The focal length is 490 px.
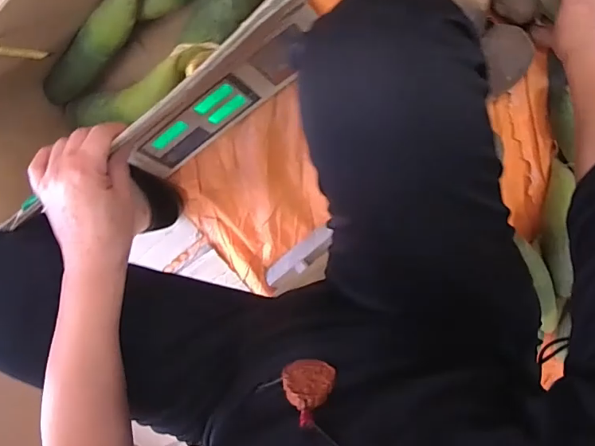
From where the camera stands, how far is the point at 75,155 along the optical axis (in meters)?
0.339

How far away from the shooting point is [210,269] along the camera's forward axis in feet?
2.633

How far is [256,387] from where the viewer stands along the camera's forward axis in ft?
1.263

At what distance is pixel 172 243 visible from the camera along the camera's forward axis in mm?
800

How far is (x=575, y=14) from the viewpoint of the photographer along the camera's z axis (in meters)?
0.450

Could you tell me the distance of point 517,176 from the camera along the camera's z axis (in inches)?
27.43

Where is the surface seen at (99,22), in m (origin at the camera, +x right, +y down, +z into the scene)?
(-0.227, -0.214, 0.483)

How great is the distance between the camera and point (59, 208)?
0.345m

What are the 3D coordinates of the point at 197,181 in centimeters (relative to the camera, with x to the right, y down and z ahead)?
(-15.3, -6.1, 74.2)

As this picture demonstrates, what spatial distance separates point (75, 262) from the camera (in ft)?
1.143

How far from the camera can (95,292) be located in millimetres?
348
